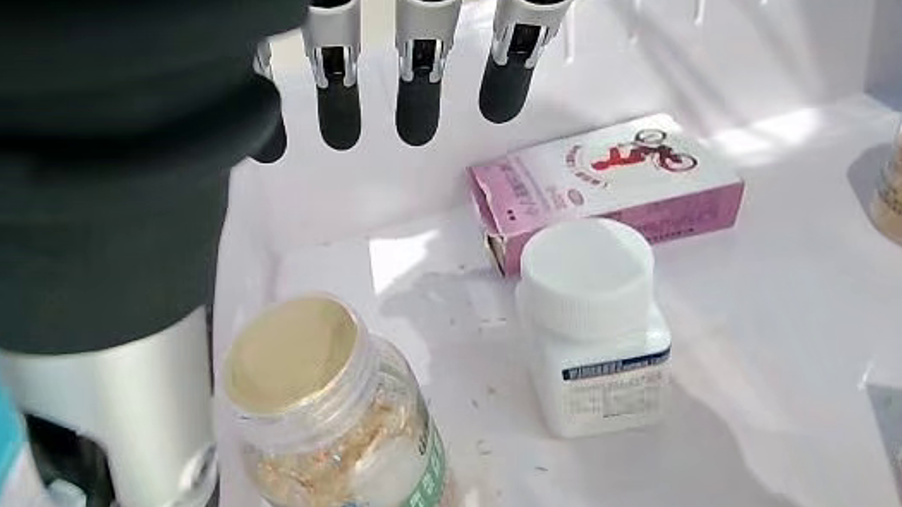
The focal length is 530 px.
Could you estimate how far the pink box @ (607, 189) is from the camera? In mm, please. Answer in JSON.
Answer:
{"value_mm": 244}
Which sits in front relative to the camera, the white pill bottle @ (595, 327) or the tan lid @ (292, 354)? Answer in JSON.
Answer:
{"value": "tan lid"}
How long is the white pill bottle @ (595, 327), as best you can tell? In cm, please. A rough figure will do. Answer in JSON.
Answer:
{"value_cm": 7}
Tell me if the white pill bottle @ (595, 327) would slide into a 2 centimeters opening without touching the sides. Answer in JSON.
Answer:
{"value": false}
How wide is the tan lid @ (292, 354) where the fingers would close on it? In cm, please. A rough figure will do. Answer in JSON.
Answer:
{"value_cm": 3}
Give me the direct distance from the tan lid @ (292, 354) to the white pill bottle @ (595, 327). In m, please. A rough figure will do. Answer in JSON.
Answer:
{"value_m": 0.09}
